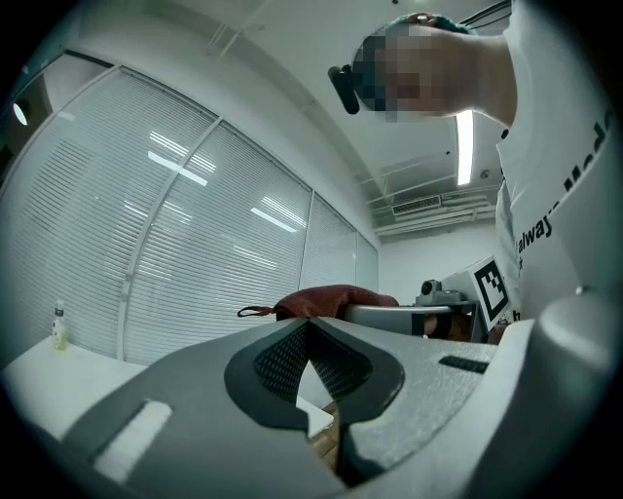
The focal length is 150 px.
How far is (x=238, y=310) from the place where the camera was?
0.793 metres

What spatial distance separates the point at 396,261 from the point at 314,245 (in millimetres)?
2384

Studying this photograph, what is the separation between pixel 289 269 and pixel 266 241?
292 mm

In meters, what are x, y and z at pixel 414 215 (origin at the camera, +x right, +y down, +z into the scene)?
(2.030, -0.641, 2.552)

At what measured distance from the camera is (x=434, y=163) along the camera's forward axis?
1832 mm

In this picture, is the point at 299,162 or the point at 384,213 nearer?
the point at 299,162

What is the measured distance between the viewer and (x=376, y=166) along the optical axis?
218.5cm

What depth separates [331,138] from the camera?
1.961m

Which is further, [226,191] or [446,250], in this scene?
[446,250]

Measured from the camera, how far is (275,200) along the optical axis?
113.4 cm

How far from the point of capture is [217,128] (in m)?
0.774

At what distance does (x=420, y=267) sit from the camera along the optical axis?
2.646 meters

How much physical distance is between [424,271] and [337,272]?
222.8 centimetres

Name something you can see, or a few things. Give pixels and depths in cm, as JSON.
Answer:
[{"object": "cloth", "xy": [331, 298], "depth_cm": 13.8}]

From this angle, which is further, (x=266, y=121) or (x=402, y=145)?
(x=402, y=145)

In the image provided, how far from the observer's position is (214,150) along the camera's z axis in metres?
0.769

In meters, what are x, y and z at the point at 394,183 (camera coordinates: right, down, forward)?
(1.565, -1.221, 2.447)

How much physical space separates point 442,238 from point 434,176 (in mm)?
1377
